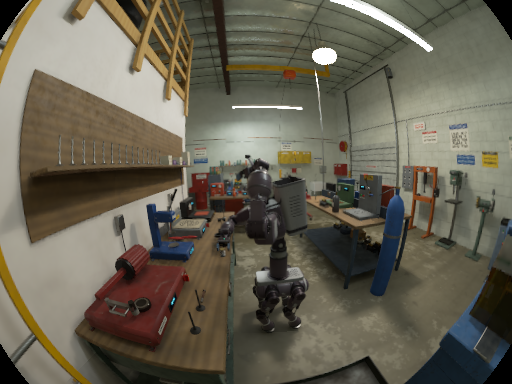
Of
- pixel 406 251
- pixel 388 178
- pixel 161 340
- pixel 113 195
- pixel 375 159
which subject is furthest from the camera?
pixel 375 159

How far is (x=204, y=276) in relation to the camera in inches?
39.70

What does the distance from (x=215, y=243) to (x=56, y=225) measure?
125.8 centimetres

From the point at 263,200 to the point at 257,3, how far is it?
13.512ft

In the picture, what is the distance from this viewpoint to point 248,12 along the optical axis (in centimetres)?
248.0

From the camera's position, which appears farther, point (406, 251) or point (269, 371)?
point (406, 251)

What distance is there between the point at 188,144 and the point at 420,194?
815.9 centimetres

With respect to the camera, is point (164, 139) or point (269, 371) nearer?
point (269, 371)

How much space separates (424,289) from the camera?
1368 mm

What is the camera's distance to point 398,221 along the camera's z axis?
144.9 centimetres

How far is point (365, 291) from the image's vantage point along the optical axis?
1.75 meters

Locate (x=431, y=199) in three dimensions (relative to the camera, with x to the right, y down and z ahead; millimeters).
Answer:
(3952, 169, 2653)

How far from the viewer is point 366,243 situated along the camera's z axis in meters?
2.67

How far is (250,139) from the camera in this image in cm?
706.4

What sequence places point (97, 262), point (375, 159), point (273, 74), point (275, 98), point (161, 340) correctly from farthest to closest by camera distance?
point (275, 98), point (273, 74), point (375, 159), point (97, 262), point (161, 340)

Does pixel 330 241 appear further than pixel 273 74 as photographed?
No

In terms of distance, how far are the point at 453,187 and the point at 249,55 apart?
20.590 feet

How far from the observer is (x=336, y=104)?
7.07 meters

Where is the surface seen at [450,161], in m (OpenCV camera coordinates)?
(4.322, -0.678, 2.235)

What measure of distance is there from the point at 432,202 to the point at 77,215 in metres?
5.28

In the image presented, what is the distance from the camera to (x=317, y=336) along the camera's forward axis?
1245mm

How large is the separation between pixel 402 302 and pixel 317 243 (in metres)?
1.83

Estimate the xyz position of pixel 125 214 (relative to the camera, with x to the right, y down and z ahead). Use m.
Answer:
(-0.942, 0.162, 1.049)
